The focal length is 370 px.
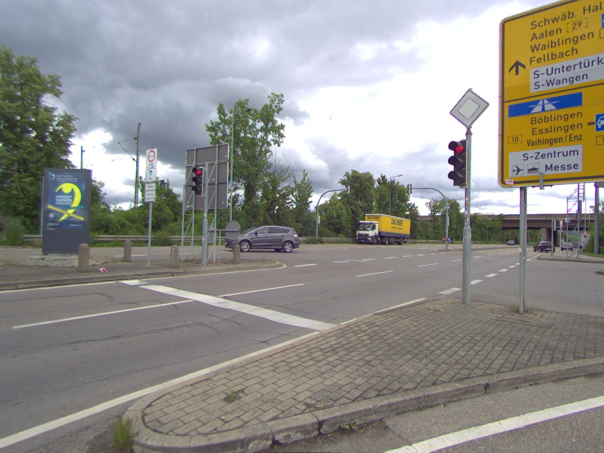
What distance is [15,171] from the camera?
20.1 metres

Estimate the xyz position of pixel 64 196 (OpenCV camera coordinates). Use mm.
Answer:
(-7522, -903, 11841)

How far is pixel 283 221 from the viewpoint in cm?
3955

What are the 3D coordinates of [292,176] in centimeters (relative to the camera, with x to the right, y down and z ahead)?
(-119, -592, 4554)

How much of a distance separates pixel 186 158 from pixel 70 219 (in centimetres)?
490

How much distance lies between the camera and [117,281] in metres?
9.17

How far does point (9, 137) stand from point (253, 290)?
1930 cm

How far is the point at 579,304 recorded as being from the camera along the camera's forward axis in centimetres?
856

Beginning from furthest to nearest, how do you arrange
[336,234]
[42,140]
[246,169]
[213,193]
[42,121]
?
1. [336,234]
2. [246,169]
3. [42,140]
4. [42,121]
5. [213,193]

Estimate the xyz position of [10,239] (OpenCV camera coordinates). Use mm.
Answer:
(-14449, 611, 18531)

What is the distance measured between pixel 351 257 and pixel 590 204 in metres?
46.7

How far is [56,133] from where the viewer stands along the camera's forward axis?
22.2m

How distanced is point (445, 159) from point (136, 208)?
26.4 meters

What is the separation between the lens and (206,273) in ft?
36.9

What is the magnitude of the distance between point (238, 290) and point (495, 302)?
5.48 meters

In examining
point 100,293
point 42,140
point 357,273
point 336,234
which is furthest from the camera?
point 336,234

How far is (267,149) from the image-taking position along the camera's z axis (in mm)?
36759

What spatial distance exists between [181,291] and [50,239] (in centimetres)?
656

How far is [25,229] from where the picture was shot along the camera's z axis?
20741 millimetres

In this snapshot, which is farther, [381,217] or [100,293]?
[381,217]

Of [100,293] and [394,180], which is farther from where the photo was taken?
[394,180]

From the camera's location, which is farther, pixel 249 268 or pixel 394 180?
pixel 394 180

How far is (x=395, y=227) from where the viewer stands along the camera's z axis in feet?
183
